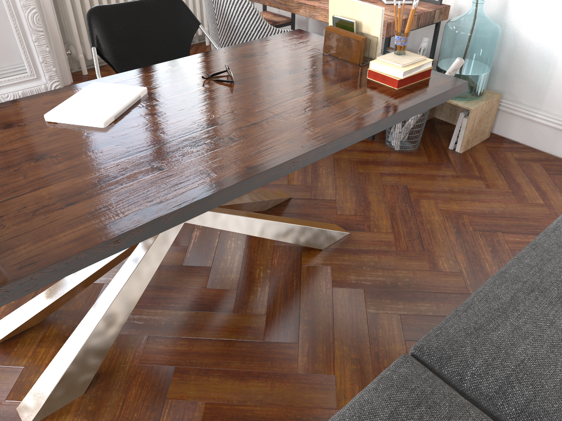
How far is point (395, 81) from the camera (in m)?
1.97
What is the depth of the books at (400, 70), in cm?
197.2
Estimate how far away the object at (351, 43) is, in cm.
216.2
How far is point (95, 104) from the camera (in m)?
1.74
